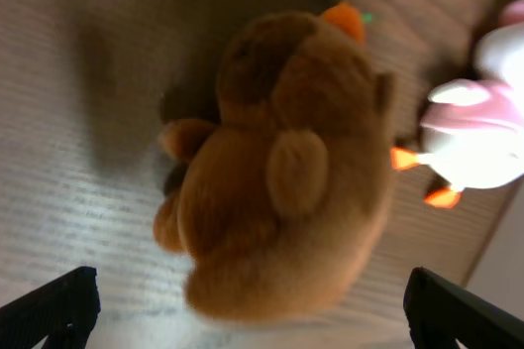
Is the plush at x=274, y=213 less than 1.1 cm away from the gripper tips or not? No.
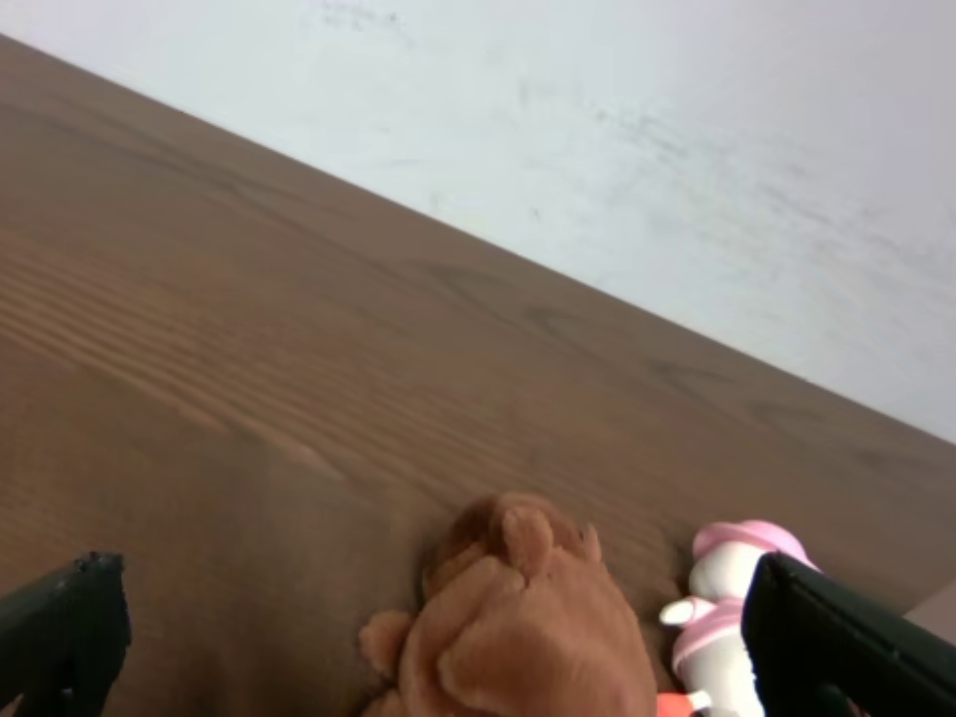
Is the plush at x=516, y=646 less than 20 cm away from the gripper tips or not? Yes.
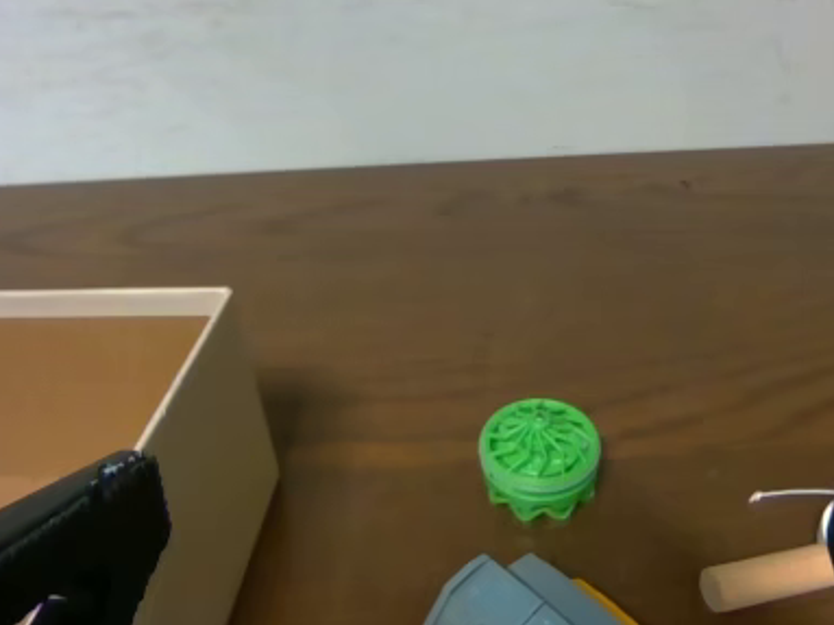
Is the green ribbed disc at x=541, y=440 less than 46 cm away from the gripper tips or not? Yes.
